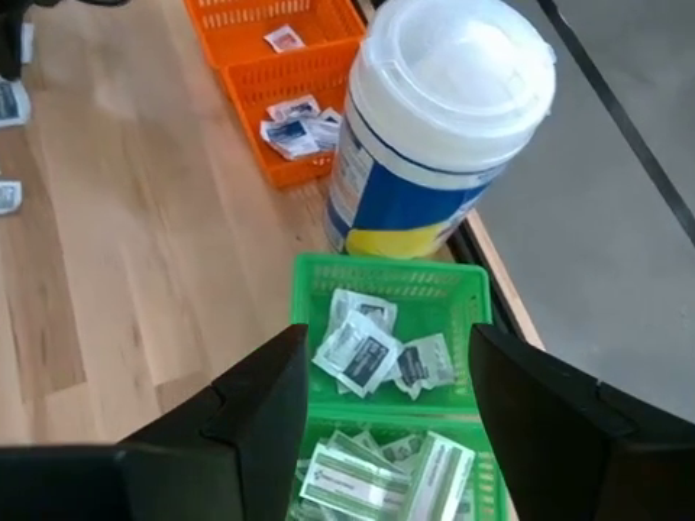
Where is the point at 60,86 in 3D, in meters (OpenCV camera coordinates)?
(-0.269, -0.163, 0.434)

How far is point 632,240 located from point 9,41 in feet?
5.606

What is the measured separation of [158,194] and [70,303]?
0.114 meters

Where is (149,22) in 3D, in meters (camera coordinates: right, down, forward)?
(-0.204, -0.246, 0.478)

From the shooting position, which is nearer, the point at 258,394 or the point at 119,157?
the point at 258,394

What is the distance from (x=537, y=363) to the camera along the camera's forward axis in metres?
0.081

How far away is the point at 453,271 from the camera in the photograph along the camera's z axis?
0.368 meters

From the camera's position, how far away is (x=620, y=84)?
1825 mm

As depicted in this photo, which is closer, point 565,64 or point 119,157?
point 119,157

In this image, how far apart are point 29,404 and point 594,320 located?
1.474m

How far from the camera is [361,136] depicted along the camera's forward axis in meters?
0.264

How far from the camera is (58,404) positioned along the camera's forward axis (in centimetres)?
33.8

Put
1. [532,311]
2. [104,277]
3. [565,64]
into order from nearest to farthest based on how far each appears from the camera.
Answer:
[104,277]
[532,311]
[565,64]

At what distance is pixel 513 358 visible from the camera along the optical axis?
8.4 cm

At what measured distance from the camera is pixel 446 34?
0.242 metres

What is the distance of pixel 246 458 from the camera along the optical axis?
0.200 ft

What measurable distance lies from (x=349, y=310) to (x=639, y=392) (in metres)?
1.350

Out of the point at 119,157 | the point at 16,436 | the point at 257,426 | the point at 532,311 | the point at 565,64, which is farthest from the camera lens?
the point at 565,64

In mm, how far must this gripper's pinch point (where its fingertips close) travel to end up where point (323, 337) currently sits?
275

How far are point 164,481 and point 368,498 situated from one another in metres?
0.301

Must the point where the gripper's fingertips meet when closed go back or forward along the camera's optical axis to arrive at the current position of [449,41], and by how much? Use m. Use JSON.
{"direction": "forward", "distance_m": 0.131}

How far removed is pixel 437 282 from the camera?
0.385 metres

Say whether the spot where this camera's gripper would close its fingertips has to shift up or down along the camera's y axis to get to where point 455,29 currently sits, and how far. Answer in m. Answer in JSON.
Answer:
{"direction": "up", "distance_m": 0.140}

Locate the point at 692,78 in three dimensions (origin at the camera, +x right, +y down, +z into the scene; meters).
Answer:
(1.434, -0.754, 1.908)

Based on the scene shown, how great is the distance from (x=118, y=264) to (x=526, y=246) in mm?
1339

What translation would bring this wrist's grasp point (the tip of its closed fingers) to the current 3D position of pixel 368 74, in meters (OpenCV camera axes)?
(0.000, -0.112, 0.126)
